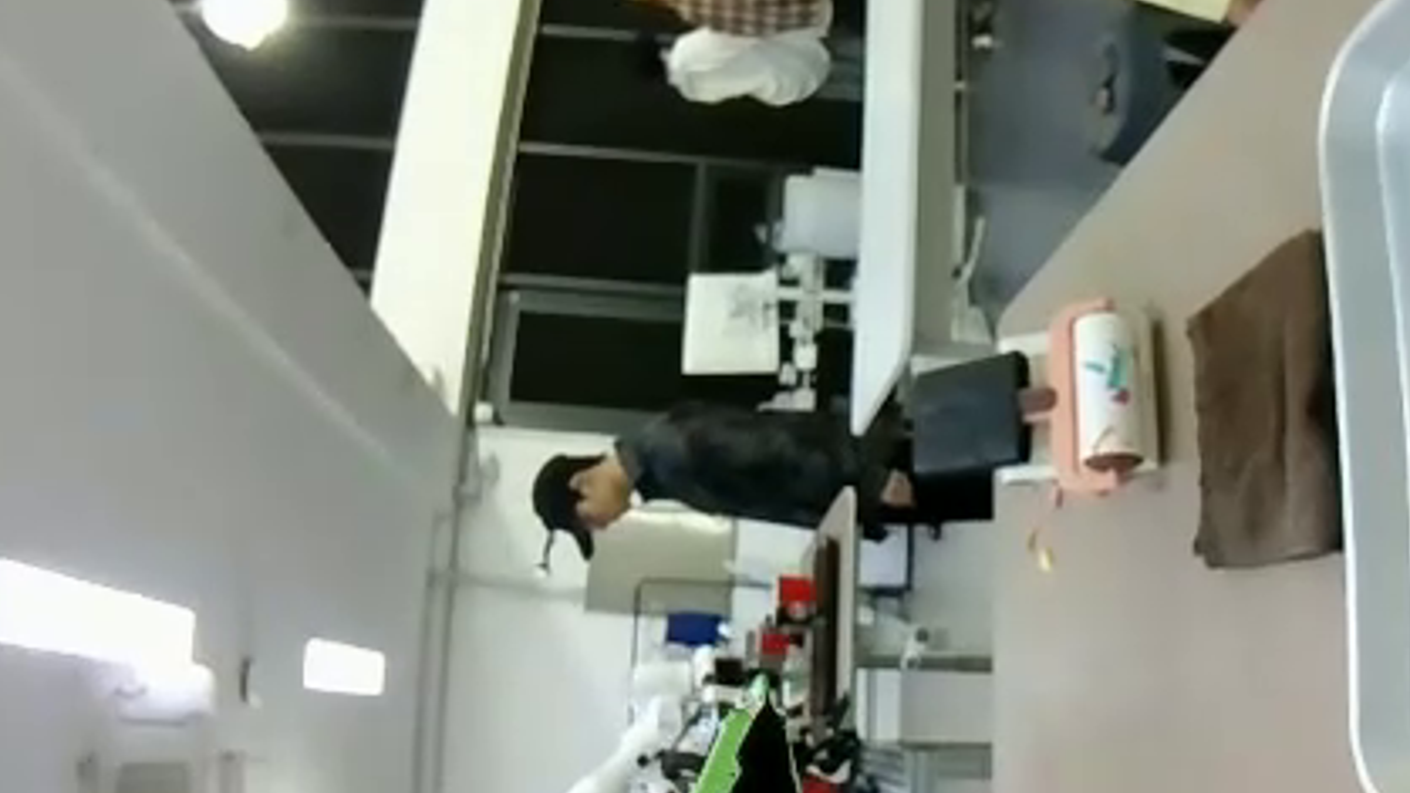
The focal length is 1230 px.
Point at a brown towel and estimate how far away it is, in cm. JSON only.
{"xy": [1259, 339], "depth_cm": 65.6}
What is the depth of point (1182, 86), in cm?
234.5
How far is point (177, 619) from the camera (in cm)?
280.9
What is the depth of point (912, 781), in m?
2.401
